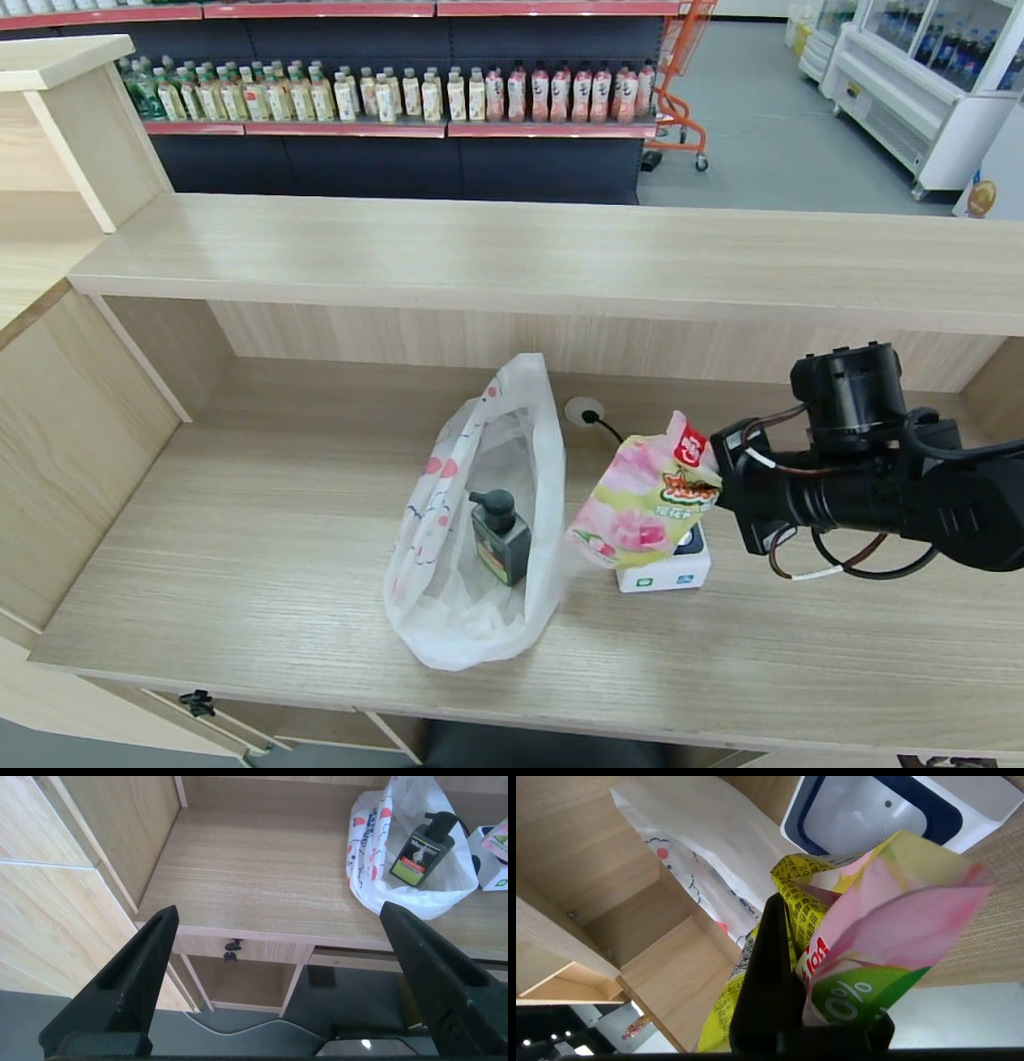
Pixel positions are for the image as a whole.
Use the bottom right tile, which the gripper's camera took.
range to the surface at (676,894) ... 0.74 metres.
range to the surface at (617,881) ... 0.59 metres.
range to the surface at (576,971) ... 1.03 metres.
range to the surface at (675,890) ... 0.73 metres.
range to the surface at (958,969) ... 0.24 metres.
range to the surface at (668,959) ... 0.71 metres.
